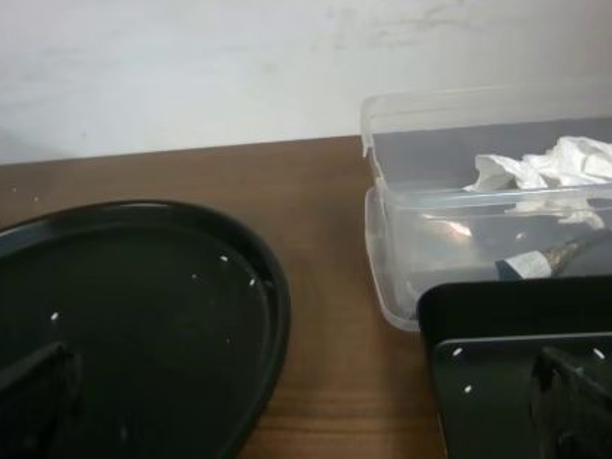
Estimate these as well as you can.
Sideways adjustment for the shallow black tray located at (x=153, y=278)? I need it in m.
0.127 m left

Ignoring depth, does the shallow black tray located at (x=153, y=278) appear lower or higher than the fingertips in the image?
higher

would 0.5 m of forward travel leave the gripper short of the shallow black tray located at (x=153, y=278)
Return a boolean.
false

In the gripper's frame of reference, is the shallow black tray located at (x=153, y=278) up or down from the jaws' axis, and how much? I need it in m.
0.155 m down

